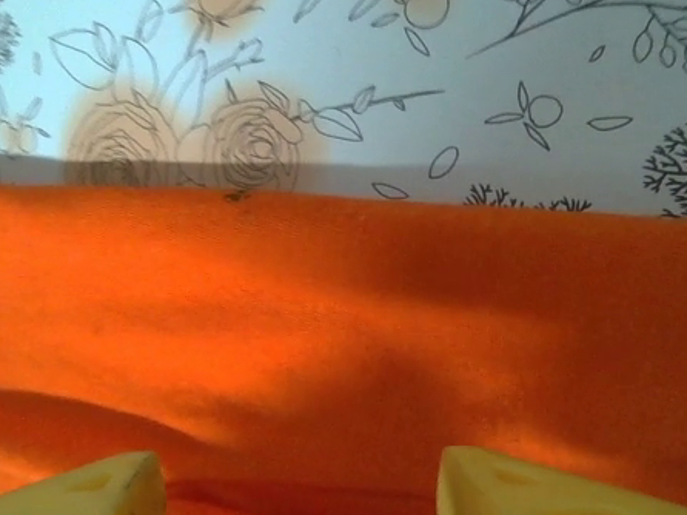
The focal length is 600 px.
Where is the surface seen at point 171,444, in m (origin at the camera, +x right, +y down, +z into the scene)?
(-0.043, 0.047, 0.149)

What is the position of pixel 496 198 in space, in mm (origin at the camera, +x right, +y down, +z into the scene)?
(29, -11, 116)

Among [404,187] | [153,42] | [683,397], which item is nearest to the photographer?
[683,397]

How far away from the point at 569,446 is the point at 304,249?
6.1cm

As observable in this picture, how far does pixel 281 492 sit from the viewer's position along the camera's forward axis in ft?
0.451

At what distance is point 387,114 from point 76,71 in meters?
0.090

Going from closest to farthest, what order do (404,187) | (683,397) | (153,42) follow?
(683,397) < (404,187) < (153,42)

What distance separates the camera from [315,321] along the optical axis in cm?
12.7

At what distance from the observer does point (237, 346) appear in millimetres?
137

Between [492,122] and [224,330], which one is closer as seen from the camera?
[492,122]

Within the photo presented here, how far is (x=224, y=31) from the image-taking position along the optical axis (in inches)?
5.34

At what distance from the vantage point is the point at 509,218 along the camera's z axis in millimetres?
110

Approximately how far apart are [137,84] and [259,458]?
0.317 ft

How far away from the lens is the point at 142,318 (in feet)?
0.482

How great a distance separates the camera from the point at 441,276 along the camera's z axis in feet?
0.374

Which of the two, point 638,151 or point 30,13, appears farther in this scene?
point 30,13

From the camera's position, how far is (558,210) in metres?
0.109

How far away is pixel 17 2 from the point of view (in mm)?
163

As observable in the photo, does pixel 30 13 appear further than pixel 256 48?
Yes

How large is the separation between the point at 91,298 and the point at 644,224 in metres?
0.127

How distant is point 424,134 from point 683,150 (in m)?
0.044

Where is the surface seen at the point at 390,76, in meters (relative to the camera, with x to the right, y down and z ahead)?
(0.009, -0.036, 0.121)

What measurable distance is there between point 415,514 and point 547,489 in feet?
0.174
